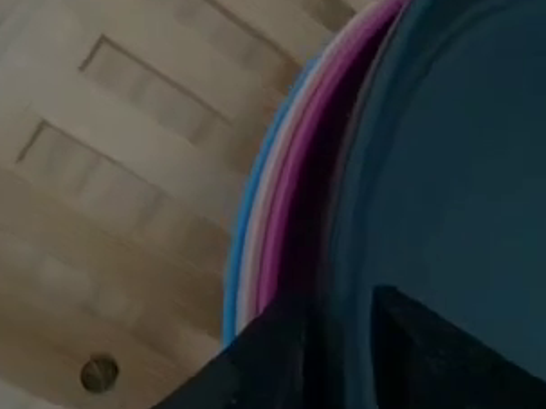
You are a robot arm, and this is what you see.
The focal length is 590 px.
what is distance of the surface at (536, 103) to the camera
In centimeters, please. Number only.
15.1
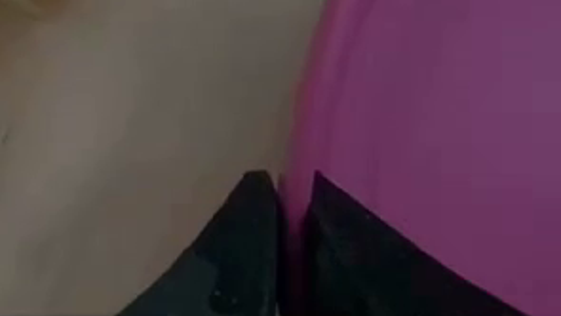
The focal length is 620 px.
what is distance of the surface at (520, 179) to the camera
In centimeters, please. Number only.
15.1
